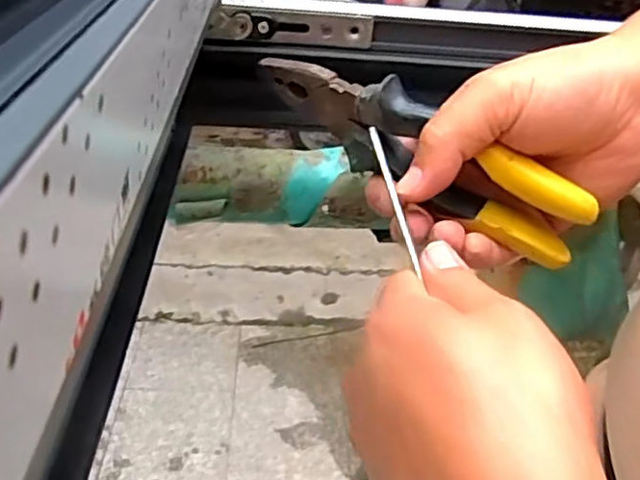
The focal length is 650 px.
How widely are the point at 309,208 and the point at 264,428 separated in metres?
1.399

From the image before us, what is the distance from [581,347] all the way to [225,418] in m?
1.379

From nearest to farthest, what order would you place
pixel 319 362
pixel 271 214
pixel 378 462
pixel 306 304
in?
1. pixel 378 462
2. pixel 271 214
3. pixel 319 362
4. pixel 306 304

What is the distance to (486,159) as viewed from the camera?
32.3 centimetres

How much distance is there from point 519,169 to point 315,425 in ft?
4.958

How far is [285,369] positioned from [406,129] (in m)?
1.631

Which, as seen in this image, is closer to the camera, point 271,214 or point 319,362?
point 271,214

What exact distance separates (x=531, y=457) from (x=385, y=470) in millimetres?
69

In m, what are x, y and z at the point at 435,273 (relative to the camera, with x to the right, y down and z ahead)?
(0.052, 0.015, 0.294)

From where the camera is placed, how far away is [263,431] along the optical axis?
1704 millimetres

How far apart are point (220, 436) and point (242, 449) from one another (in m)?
0.071

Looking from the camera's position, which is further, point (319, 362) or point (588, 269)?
point (319, 362)

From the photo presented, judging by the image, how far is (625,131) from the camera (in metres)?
0.311

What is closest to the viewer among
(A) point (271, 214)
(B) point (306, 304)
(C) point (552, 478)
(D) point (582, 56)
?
(C) point (552, 478)

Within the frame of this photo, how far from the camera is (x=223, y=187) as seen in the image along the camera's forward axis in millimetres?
407

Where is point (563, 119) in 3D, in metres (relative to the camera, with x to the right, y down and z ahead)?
(0.115, -0.057, 0.304)

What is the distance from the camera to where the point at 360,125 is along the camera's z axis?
0.356 meters

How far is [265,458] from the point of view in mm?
1622

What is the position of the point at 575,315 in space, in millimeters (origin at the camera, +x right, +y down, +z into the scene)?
(181, 53, 458)

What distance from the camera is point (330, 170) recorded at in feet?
1.362

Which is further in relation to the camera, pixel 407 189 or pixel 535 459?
pixel 407 189

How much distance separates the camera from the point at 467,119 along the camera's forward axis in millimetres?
304

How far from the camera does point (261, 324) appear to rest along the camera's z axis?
6.756 ft
